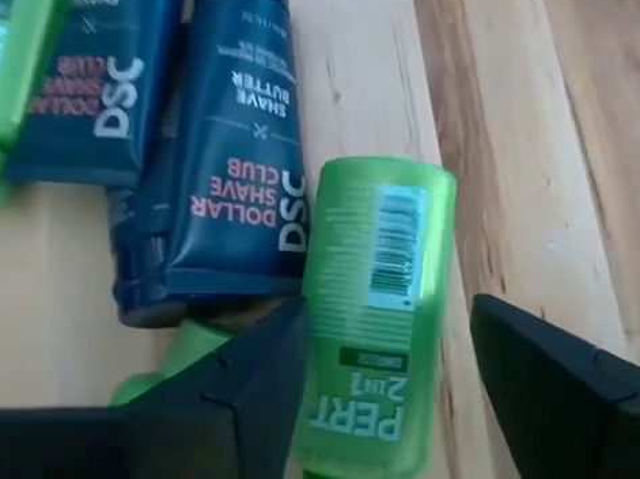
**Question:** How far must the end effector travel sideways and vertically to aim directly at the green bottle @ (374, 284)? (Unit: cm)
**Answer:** Left: 0.6 centimeters, up: 0.6 centimeters.

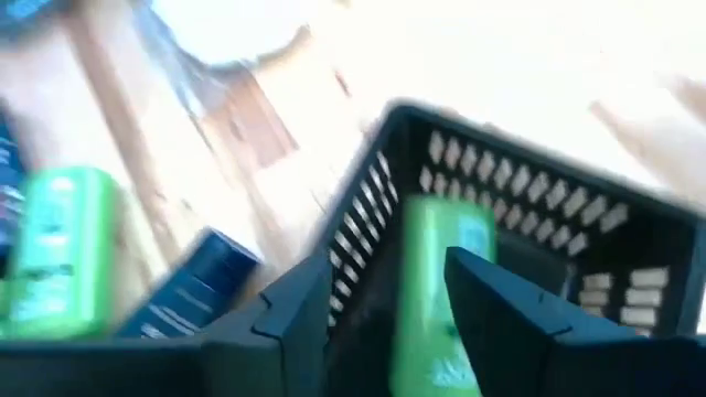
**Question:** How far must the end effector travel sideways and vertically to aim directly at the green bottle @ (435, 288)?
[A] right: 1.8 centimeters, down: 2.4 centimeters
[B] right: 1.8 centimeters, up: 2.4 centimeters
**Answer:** [A]

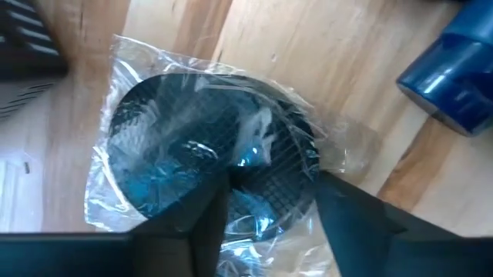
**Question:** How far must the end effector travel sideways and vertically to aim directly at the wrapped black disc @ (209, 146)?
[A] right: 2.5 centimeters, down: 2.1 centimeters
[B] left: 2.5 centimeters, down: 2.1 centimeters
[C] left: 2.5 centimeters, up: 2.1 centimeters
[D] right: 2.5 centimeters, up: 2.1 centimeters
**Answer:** [C]

